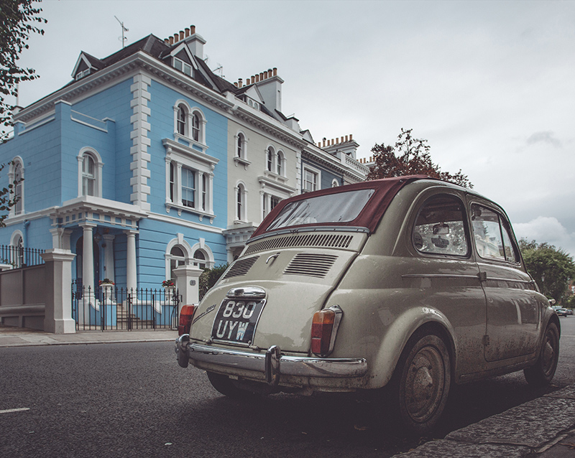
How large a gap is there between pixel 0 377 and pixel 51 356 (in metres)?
2.11

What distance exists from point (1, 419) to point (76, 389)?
1.20m

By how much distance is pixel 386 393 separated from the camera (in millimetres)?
3072

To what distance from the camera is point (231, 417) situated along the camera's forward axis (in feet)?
12.4

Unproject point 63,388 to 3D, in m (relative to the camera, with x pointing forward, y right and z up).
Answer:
(4.87, -2.21, -1.58)

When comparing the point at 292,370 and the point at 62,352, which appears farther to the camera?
the point at 62,352

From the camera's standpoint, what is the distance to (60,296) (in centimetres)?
1280

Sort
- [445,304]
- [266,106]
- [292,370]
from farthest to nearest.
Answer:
[266,106], [445,304], [292,370]

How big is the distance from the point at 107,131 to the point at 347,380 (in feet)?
68.8

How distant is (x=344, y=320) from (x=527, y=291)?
2752 mm

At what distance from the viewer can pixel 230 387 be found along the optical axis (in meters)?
4.23

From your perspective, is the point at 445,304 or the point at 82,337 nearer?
the point at 445,304

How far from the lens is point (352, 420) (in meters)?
3.68

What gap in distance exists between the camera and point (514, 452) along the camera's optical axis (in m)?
2.58

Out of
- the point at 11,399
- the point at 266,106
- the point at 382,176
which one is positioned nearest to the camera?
the point at 11,399

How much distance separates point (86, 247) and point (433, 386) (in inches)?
674

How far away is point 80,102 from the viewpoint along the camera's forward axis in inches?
926

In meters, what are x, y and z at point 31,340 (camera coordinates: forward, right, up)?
(10.67, -5.55, -2.42)

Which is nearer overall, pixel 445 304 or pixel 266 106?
pixel 445 304

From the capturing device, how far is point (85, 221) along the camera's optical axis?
18.2 metres

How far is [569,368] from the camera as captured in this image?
259 inches

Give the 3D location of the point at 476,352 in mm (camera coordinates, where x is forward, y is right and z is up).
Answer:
(3896, 1493, -981)

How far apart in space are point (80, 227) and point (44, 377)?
15393 mm
